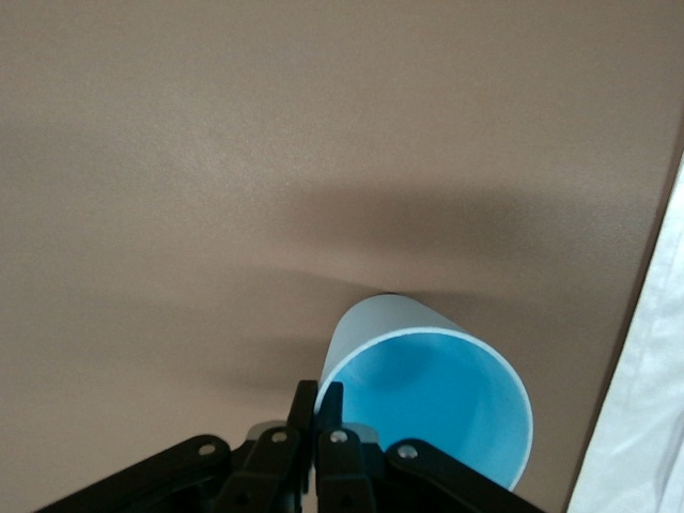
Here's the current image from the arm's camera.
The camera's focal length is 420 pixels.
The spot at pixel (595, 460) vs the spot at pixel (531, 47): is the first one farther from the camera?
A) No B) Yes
B) Yes

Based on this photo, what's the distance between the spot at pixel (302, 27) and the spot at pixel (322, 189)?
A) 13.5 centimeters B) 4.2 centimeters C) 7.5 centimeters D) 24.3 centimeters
C) 7.5 centimeters

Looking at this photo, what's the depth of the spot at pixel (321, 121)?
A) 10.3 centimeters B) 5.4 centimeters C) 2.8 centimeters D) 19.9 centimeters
D) 19.9 centimeters

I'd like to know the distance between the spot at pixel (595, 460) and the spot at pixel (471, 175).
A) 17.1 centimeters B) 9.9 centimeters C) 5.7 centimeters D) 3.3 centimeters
A) 17.1 centimeters

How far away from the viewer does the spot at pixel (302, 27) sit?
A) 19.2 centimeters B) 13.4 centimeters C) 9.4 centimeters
A) 19.2 centimeters

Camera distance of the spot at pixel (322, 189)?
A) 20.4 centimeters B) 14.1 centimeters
A) 20.4 centimeters

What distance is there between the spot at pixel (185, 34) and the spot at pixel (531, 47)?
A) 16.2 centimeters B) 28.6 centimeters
A) 16.2 centimeters

